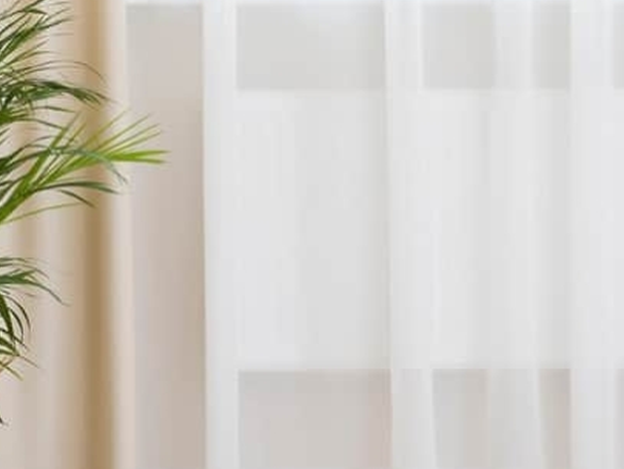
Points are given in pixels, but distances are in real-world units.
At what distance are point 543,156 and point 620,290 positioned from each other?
270 mm

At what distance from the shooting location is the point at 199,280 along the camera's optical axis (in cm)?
286

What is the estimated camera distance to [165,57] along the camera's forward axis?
9.29 ft

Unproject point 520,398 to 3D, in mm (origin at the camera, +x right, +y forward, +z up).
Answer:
(355, 2797, -280)

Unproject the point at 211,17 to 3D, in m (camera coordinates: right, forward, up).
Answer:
(-0.17, 2.71, 0.36)

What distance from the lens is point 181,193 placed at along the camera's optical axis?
2845 millimetres

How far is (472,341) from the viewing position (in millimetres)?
2836

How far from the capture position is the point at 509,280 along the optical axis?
2.80 meters

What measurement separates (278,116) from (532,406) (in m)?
0.66

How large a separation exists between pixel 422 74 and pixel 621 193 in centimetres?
40

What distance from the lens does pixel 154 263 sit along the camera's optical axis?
285cm

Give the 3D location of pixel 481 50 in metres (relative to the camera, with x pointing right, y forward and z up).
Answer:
(0.29, 2.81, 0.32)

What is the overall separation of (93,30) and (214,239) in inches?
16.0

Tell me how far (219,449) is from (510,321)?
1.77 feet

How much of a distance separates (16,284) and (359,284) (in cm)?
62

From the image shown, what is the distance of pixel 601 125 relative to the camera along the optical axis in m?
2.77

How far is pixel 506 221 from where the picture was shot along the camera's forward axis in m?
2.80

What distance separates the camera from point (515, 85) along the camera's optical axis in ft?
9.13
